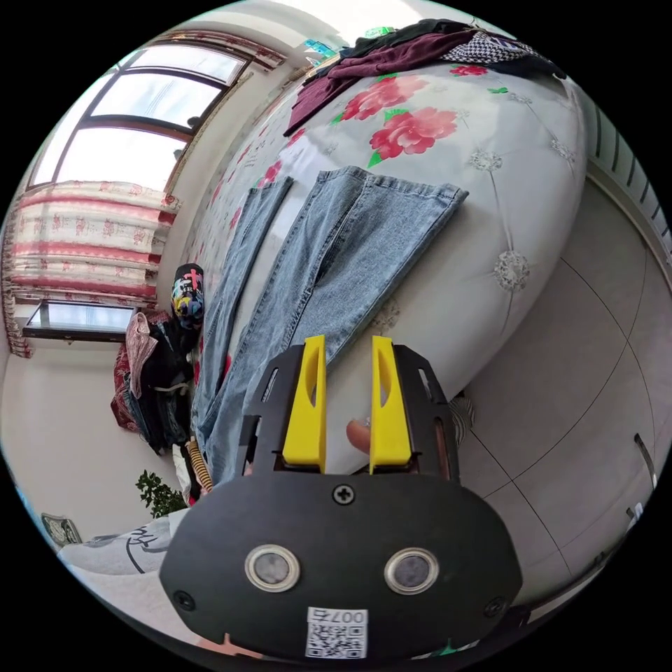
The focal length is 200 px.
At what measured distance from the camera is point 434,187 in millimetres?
156

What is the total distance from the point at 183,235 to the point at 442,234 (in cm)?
229.6

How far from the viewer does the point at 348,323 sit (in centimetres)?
20.3

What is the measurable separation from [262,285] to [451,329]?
351mm

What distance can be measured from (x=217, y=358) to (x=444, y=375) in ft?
1.93

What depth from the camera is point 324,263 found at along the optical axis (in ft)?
0.78

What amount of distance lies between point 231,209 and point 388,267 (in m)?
0.85

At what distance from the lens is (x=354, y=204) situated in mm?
216

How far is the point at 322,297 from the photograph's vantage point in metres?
0.24

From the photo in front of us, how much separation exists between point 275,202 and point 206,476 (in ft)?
3.86

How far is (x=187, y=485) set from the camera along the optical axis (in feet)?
2.06

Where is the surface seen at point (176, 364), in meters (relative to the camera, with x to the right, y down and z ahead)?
(-0.806, 0.109, 0.786)

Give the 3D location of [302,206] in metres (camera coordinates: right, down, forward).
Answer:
(-0.061, -0.240, 0.295)

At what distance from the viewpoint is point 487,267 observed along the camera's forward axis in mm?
137

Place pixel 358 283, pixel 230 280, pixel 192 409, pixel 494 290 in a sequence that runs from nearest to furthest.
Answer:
1. pixel 494 290
2. pixel 358 283
3. pixel 230 280
4. pixel 192 409

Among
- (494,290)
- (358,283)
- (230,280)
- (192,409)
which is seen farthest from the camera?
(192,409)

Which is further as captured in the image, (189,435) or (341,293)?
(189,435)

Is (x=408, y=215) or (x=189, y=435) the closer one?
(x=408, y=215)

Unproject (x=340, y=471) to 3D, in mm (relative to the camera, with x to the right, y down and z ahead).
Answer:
(5, 177, 237)

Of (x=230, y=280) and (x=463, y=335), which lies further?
(x=230, y=280)

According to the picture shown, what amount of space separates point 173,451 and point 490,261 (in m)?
1.40

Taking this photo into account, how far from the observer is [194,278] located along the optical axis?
74.1cm

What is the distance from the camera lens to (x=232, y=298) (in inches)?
17.95
